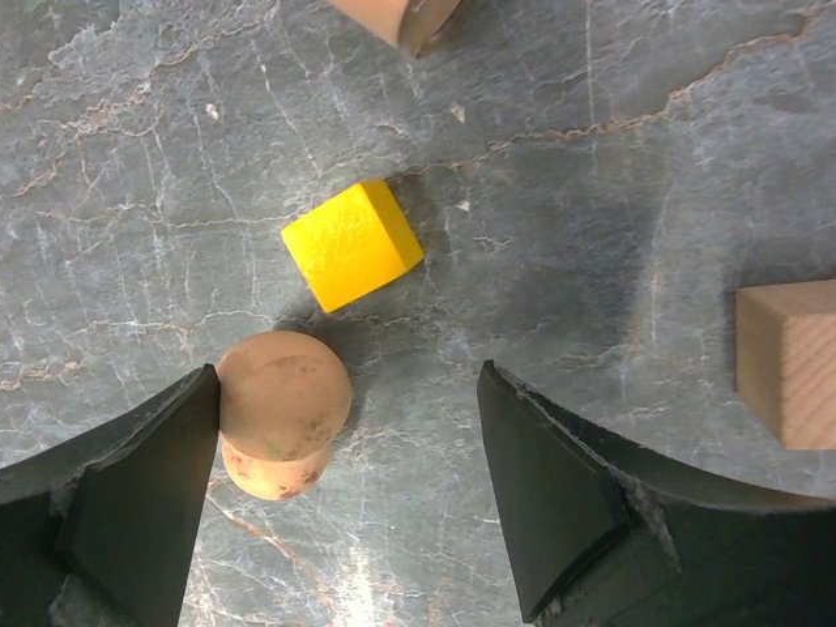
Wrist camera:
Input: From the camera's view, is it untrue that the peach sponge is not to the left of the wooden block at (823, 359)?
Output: Yes.
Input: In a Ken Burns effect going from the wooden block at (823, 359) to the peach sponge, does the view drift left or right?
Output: Left.
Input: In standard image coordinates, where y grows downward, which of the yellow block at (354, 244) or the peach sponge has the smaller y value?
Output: The yellow block.
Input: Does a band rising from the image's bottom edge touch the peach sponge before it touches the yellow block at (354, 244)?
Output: Yes.
